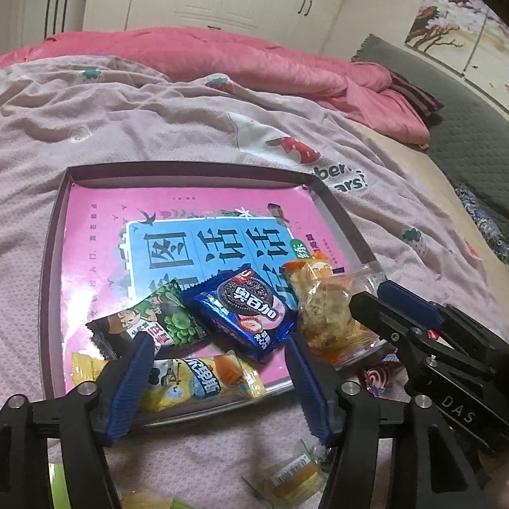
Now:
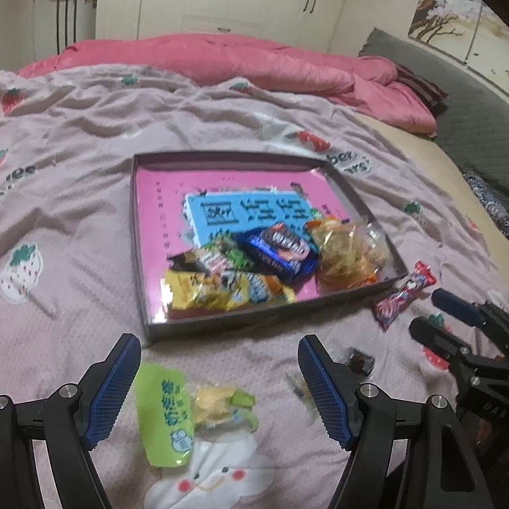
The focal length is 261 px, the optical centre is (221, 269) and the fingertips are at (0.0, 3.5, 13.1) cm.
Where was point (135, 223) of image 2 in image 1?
[47, 268]
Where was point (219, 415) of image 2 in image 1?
out of view
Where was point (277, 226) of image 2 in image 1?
[243, 274]
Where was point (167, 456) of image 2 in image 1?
out of view
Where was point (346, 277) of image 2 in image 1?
[333, 349]
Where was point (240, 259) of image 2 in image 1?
[185, 329]
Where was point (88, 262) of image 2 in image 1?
[1, 317]
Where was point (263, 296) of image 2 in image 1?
[212, 388]
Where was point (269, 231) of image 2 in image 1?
[231, 285]
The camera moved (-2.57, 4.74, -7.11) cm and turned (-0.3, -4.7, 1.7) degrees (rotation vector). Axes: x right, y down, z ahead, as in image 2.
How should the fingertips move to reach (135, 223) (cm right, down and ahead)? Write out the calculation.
Match in image 1: (47, 268)
Lens distortion: too large to triangulate
Estimated depth ≈ 24.1 cm
Right of the camera ≈ -8.4 cm
Down from the camera ≈ -4.5 cm
From the fingertips = (right, down, depth) − fingertips = (-8.4, -4.5, 24.1) − (0.0, 3.5, 13.1) = (-8.4, -8.0, 11.0) cm
Would closing now pinch that exact spot? no
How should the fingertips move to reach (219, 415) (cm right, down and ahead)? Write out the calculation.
Match in image 1: out of view, so can't triangulate
Estimated depth ≈ 15.9 cm
Right of the camera ≈ -0.1 cm
Down from the camera ≈ 10.0 cm
From the fingertips = (right, down, depth) − fingertips = (-0.1, 10.0, 15.9) − (0.0, 3.5, 13.1) = (-0.1, 6.5, 2.8) cm
Would closing now pinch that exact spot? no
